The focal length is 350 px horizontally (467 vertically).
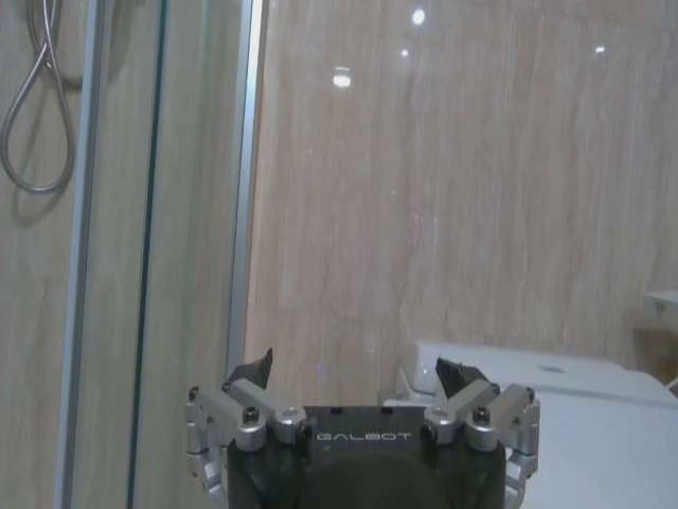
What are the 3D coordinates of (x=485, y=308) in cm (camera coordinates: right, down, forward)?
(34.0, 8.5, 78.7)

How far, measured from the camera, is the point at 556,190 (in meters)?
0.80

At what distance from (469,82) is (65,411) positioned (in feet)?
2.81

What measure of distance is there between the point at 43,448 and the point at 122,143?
564mm

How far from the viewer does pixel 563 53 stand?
2.627 ft

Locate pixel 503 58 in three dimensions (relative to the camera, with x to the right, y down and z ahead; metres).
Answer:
(0.391, -0.356, 0.801)

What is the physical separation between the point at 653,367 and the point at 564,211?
0.33 meters

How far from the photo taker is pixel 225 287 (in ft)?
2.42

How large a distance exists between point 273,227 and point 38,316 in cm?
57.9

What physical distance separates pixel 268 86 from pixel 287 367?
1.599 ft

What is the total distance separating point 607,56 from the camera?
80.0 centimetres

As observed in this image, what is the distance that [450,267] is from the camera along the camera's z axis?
2.589 feet

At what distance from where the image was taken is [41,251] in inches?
31.76

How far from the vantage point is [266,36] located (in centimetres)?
80.0

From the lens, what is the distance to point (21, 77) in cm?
79.6

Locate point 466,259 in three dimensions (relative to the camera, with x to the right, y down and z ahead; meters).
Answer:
(0.297, 0.000, 0.791)

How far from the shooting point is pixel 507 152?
0.80 m

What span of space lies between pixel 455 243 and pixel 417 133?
212mm
